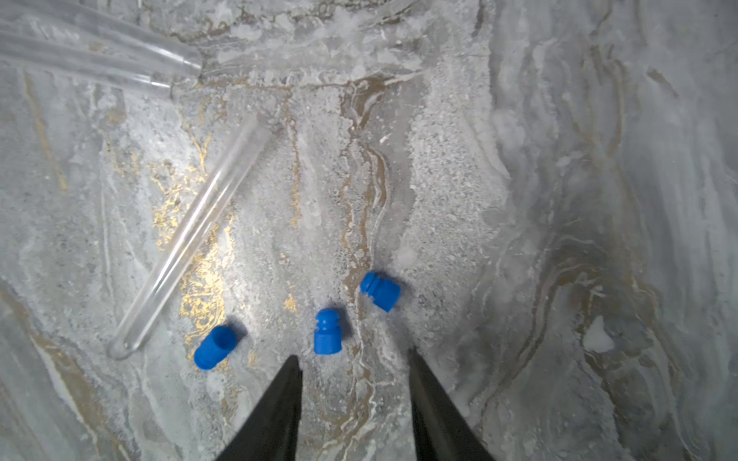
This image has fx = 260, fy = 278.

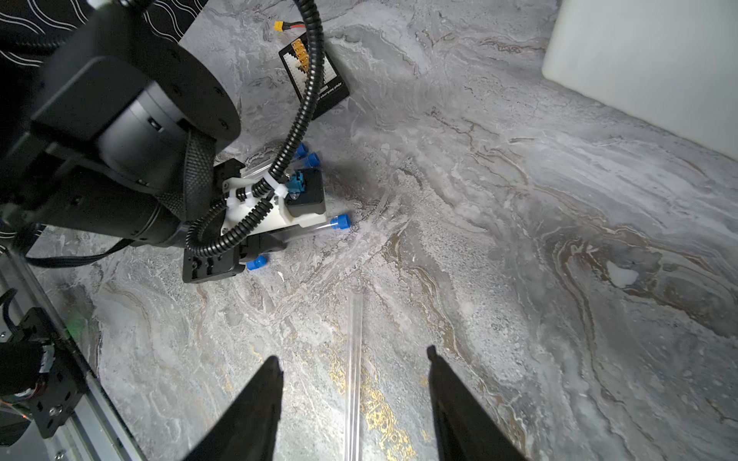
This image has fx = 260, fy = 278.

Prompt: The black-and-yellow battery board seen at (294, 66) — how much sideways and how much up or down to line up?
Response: Just 10.2 centimetres to the left and 11.5 centimetres up.

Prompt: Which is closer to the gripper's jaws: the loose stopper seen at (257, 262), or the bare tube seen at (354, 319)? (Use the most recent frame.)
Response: Closer one's the bare tube.

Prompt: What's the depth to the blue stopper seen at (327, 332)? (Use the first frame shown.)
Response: Looks like 14.3 centimetres.

